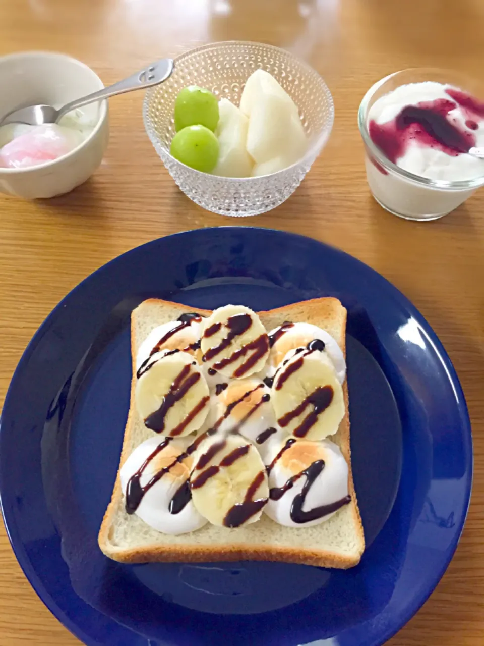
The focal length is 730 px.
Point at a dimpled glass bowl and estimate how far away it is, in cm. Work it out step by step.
Pixel: (230, 86)
Opposite edges: (202, 206), (271, 47)
Size in pixels = sqrt((271 - 202)^2 + (206 - 47)^2) = 173 px
Actual size ≈ 10.2 cm
Distance from the camera = focal length * actual size / size in pixels = 730 * 10.2 / 173 = 43.0 cm
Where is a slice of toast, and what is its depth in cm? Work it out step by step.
Pixel: (251, 536)
Opposite edges: (228, 559), (259, 313)
Size in pixels = sqrt((259 - 228)^2 + (559 - 313)^2) = 248 px
Actual size ≈ 11.6 cm
Distance from the camera = focal length * actual size / size in pixels = 730 * 11.6 / 248 = 34.1 cm
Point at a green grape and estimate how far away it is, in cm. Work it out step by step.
Pixel: (196, 148)
Opposite edges: (175, 134), (217, 161)
Size in pixels = sqrt((217 - 175)^2 + (161 - 134)^2) = 50 px
Actual size ≈ 2.6 cm
Distance from the camera = focal length * actual size / size in pixels = 730 * 2.6 / 50 = 38.0 cm
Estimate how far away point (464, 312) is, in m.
0.402
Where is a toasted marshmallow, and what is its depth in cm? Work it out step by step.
Pixel: (163, 486)
Opposite edges: (147, 440), (177, 533)
Size in pixels = sqrt((177 - 147)^2 + (533 - 440)^2) = 98 px
Actual size ≈ 4.5 cm
Distance from the camera = focal length * actual size / size in pixels = 730 * 4.5 / 98 = 33.5 cm
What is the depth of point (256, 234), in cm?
39.9
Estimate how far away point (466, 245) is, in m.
0.423
